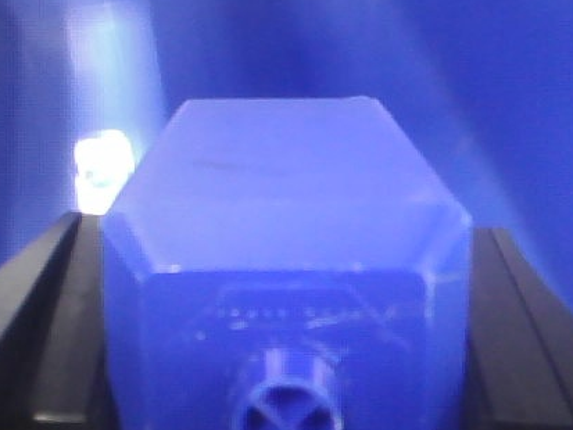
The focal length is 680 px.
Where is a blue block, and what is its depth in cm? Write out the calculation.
Pixel: (286, 251)
Edge pixels: (106, 291), (466, 291)
Size in pixels = 466 - 106 = 360 px
Physical size ≈ 4.2 cm
Depth = focal length × physical size / size in pixels = 680 × 4.2 / 360 = 7.9 cm
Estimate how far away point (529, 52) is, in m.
0.359
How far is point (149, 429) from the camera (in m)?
0.080
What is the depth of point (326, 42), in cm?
50.2
